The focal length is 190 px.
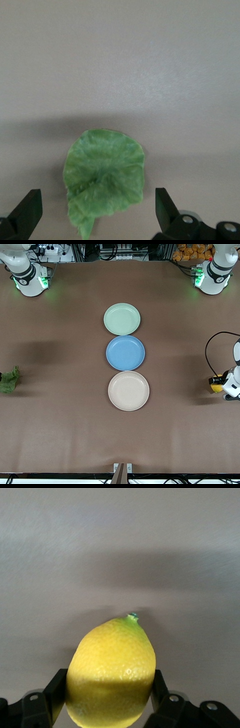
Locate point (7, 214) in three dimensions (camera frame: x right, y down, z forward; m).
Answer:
(-0.155, 0.130, 0.257)

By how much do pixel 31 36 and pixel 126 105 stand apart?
15.1cm

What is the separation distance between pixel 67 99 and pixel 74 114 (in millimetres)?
22

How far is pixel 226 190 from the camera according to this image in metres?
0.26

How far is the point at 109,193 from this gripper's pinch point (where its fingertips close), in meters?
0.10

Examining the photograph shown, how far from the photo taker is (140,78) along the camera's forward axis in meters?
0.25

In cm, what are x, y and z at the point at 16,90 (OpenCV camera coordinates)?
(-13.5, -3.8, 24.7)

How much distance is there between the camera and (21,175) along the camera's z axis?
10.08 inches

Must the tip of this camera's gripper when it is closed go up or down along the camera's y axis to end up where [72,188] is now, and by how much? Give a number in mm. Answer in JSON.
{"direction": "down", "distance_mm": 32}

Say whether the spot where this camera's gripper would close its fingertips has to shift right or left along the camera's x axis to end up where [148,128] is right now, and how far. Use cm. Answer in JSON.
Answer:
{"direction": "right", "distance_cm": 5.5}

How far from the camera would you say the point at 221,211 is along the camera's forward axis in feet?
0.87

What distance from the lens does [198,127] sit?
0.25m

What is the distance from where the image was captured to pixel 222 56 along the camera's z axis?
247mm

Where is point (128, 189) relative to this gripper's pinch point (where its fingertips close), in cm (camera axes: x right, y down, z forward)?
(2.9, 3.2, 9.4)

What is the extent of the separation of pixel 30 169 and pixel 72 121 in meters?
0.09

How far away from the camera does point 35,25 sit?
9.45 inches

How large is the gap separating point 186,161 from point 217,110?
7.6cm

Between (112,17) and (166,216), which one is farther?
(112,17)

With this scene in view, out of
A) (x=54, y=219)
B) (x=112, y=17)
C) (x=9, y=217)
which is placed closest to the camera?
(x=9, y=217)

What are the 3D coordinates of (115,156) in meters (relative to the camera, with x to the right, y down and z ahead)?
(-0.006, 0.048, 0.254)

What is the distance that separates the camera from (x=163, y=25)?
0.24 metres

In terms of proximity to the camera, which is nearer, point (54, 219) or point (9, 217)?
point (9, 217)

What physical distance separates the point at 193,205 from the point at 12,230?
236 millimetres

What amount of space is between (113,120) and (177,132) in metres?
0.09

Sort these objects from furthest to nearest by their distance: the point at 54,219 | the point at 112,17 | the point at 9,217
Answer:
the point at 54,219, the point at 112,17, the point at 9,217

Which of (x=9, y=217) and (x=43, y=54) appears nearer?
(x=9, y=217)

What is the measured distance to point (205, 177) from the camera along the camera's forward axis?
26.0 cm
